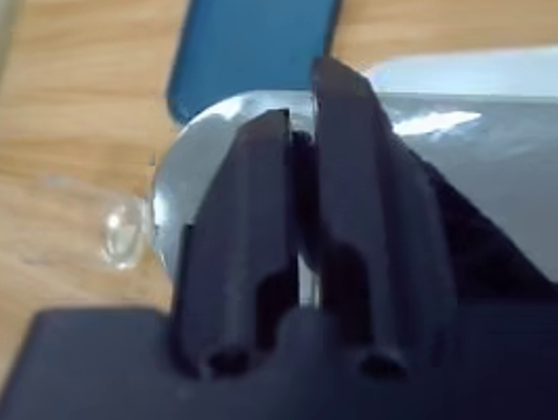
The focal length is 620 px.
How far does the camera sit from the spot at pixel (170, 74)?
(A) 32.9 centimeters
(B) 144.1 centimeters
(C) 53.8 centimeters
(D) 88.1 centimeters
C
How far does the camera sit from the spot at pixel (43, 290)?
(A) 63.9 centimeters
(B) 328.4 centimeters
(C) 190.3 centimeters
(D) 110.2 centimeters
A
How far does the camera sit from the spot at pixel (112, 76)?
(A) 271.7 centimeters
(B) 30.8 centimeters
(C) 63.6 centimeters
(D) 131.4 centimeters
C
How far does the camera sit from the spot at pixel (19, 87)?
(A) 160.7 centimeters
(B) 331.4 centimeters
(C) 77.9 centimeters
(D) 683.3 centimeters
C
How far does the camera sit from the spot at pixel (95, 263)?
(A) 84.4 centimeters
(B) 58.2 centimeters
B
